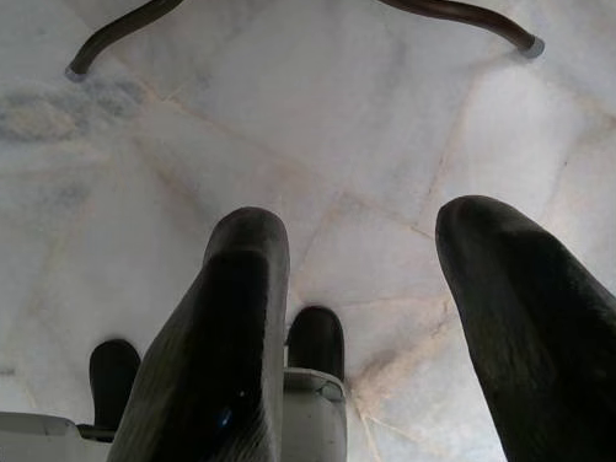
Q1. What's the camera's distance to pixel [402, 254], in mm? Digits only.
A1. 650

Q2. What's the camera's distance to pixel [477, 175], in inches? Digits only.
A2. 25.6

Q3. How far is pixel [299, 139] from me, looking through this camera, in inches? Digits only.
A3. 26.4

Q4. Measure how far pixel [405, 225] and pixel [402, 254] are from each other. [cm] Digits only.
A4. 3.9

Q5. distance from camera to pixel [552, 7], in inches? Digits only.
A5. 25.8

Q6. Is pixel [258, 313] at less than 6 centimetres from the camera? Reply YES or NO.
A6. NO.

